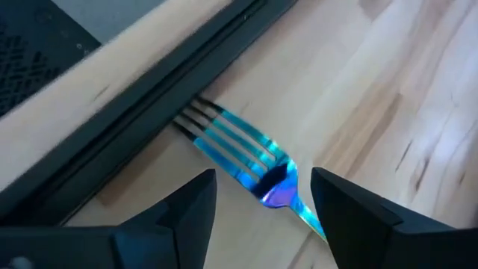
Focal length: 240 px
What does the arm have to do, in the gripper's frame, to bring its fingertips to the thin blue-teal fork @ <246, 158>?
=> 0.3 inches to the left, 0.4 inches up and 0.1 inches forward from the fingertips.
